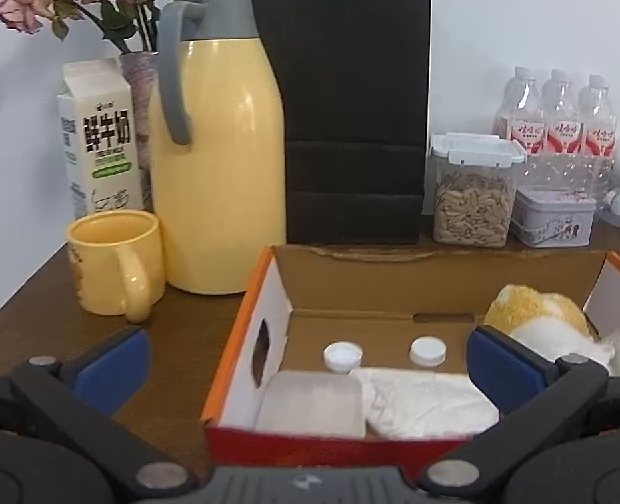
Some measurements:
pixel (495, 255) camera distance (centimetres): 42.7
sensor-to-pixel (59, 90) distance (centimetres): 66.3
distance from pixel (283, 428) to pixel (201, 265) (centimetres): 24.2
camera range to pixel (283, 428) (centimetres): 27.9
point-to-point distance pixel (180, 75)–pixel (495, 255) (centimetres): 31.6
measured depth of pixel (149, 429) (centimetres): 32.2
